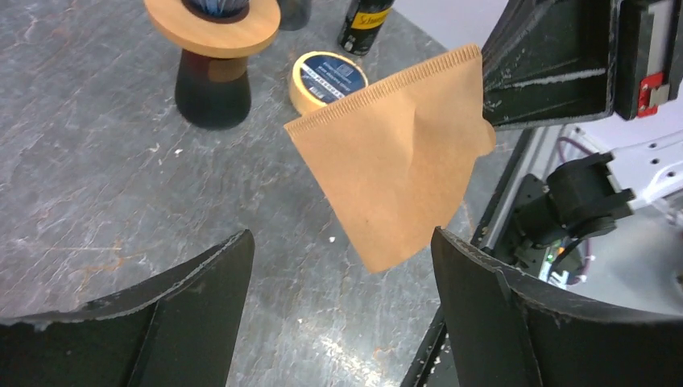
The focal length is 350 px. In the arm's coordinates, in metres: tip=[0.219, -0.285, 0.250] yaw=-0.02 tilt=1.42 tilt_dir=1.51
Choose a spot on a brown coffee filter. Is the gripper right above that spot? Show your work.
Brown coffee filter: pixel (390, 145)
Going straight down, the gripper lands at: (274, 329)
Error right in the image ≈ 0.032 m
Error up in the image ≈ 0.067 m
Image right, in the arm's axes = (cos(yaw), sin(yaw)) = (cos(-0.02), sin(-0.02)) = (1.000, -0.020)
Image up, in the arm's axes = (-sin(yaw), cos(yaw)) = (0.020, 1.000)
Move = error right × image right + error up × image up = 0.032 × (1.000, -0.020) + 0.067 × (0.020, 1.000) = (0.033, 0.066) m
Target = tip + move = (0.219, -0.285) + (0.033, 0.066) = (0.252, -0.219) m
Distance to move = √(0.033² + 0.066²) = 0.074 m
Lined up (within 0.02 m)? 0.074 ≥ 0.02, so no
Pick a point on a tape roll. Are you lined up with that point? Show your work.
Tape roll: pixel (328, 76)
Going straight down, the gripper lands at: (274, 329)
Error right in the image ≈ 0.033 m
Error up in the image ≈ 0.317 m
Image right, in the arm's axes = (cos(yaw), sin(yaw)) = (cos(-0.02), sin(-0.02)) = (1.000, -0.020)
Image up, in the arm's axes = (-sin(yaw), cos(yaw)) = (0.020, 1.000)
Move = error right × image right + error up × image up = 0.033 × (1.000, -0.020) + 0.317 × (0.020, 1.000) = (0.039, 0.316) m
Target = tip + move = (0.219, -0.285) + (0.039, 0.316) = (0.258, 0.031) m
Distance to move = √(0.039² + 0.316²) = 0.318 m
Lined up (within 0.02 m)? 0.318 ≥ 0.02, so no
